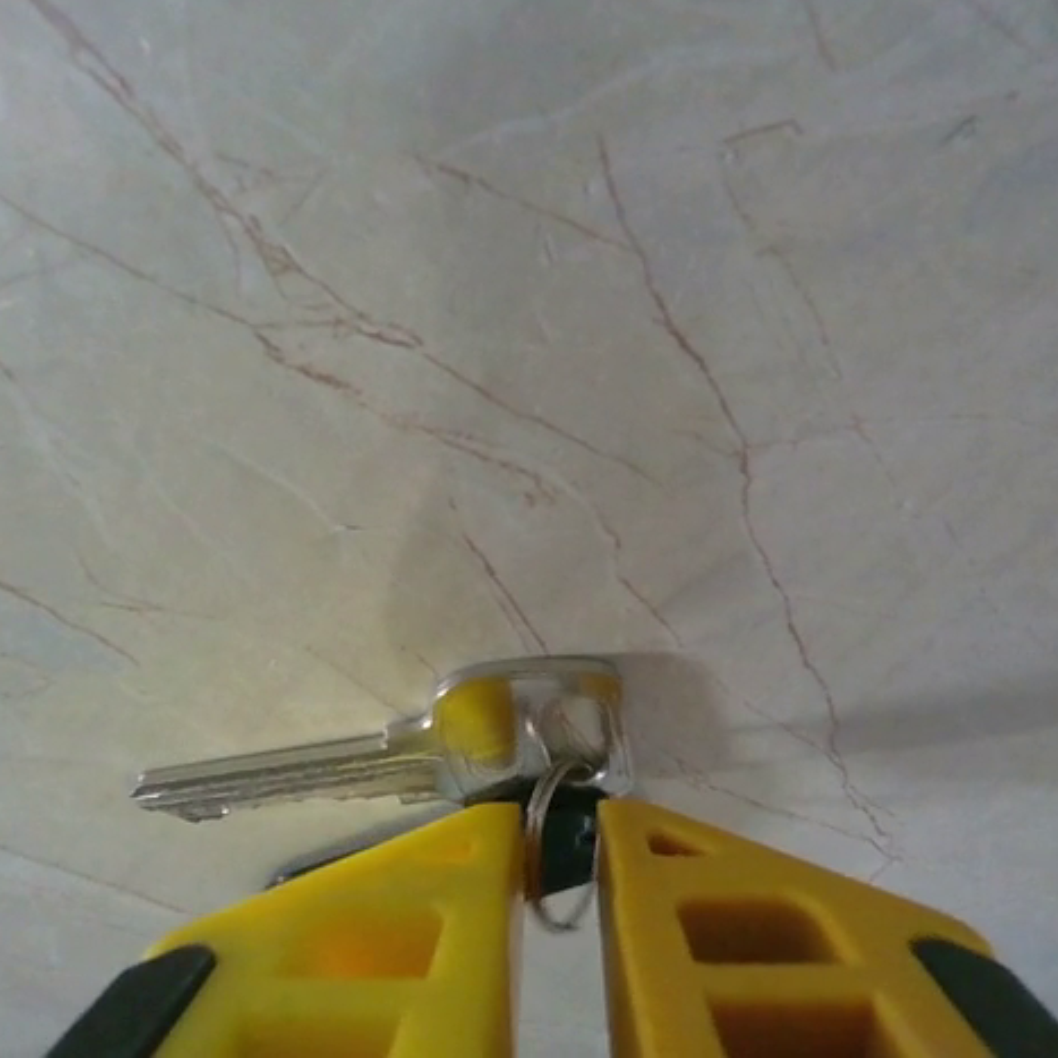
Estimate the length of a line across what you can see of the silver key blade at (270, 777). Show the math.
Real size: about 3.3 cm
Endpoints: (134, 790), (440, 761)
Size in the image = sqrt((440 - 134)^2 + (790 - 761)^2) = 307 px
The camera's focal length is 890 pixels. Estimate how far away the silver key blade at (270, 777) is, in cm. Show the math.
Depth = focal length * real size / size in the image = 890 * 3.3 / 307 = 9.6 cm
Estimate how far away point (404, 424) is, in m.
0.068
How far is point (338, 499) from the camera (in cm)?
7.2
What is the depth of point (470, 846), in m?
0.081
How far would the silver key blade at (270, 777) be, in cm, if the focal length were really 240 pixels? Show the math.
Depth = focal length * real size / size in the image = 240 * 3.3 / 307 = 2.6 cm
